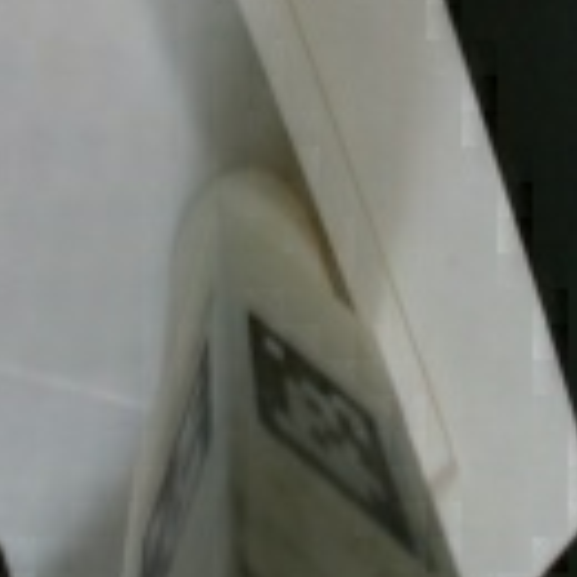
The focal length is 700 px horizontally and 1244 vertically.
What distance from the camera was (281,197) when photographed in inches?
5.36

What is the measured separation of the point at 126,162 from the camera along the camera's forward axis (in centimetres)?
13.7

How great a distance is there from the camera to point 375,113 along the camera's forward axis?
0.114 m

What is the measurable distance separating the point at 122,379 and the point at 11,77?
0.040 metres

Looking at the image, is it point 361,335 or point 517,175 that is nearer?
point 361,335

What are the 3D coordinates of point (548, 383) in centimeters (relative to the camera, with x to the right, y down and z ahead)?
(4.6, 0.9, 12.7)

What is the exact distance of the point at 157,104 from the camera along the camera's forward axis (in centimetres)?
13.6

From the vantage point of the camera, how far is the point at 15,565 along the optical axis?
15.0 cm

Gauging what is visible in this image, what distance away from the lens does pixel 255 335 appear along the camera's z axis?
0.085 m

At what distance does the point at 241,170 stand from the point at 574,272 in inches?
2.89

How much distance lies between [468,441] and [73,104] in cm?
8.2

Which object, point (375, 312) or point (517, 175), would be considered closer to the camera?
point (375, 312)

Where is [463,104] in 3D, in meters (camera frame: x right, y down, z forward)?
(0.029, -0.017, 0.116)

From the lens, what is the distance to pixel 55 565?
5.94 inches

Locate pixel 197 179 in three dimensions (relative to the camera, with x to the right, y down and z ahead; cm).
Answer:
(-1.8, -1.2, 13.9)

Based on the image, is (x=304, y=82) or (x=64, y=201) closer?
(x=304, y=82)

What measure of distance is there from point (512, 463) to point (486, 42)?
0.156 feet

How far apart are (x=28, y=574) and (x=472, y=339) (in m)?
0.097

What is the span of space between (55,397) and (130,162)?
0.033 m

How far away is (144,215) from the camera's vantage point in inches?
5.49

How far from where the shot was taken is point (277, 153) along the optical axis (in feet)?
0.460
